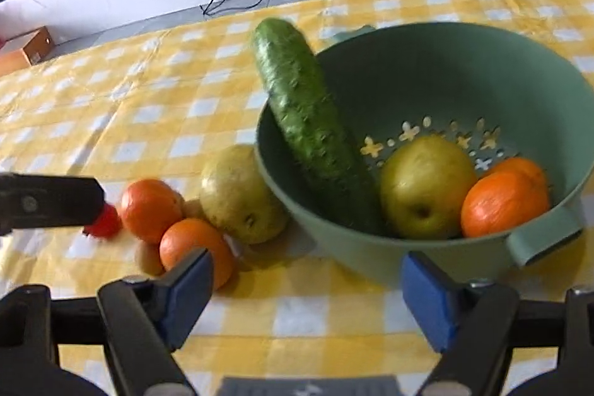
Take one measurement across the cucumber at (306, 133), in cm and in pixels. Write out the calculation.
True size ≈ 3.3 cm
Edges: (287, 143), (340, 118)
Size in pixels = √((340 − 287)² + (143 − 118)²) = 59 px
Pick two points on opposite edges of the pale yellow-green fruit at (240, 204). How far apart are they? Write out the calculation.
True size ≈ 6.0 cm
Edges: (215, 157), (261, 242)
Size in pixels = √((261 − 215)² + (242 − 157)²) = 97 px
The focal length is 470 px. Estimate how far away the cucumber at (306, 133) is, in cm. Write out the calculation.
Distance = focal length × true size / size in pixels = 470 × 3.3 / 59 = 26.3 cm
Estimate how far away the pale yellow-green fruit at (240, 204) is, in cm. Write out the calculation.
Distance = focal length × true size / size in pixels = 470 × 6.0 / 97 = 29.1 cm
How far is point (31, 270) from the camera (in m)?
0.334
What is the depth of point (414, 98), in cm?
35.2
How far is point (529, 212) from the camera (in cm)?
20.7
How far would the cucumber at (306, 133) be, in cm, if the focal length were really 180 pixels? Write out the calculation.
Distance = focal length × true size / size in pixels = 180 × 3.3 / 59 = 10.1 cm
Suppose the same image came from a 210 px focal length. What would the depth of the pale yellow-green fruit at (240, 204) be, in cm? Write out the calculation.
Distance = focal length × true size / size in pixels = 210 × 6.0 / 97 = 13.0 cm
